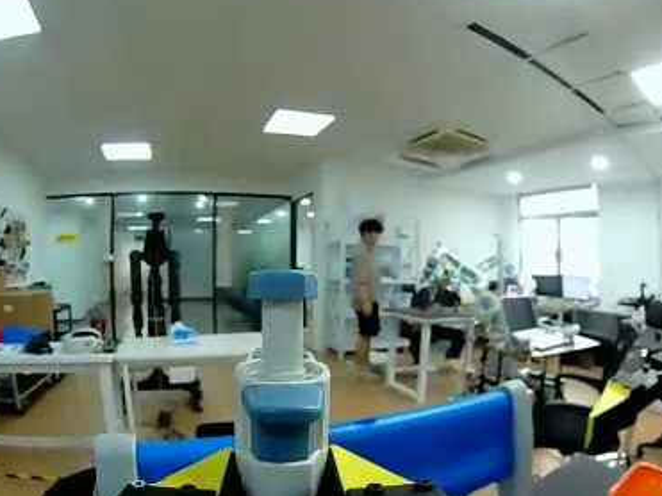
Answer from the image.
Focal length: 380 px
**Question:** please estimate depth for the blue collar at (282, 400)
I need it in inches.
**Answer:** 3.7 in

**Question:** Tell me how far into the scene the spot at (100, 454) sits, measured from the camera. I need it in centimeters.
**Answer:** 13.7 cm

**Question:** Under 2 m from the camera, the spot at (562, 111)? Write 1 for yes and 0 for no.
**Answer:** 0

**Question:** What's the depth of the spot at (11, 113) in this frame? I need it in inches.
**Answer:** 95.4 in

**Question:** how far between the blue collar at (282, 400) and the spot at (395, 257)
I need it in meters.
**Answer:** 5.088 m

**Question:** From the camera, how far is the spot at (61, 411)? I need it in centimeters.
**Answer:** 218.6 cm

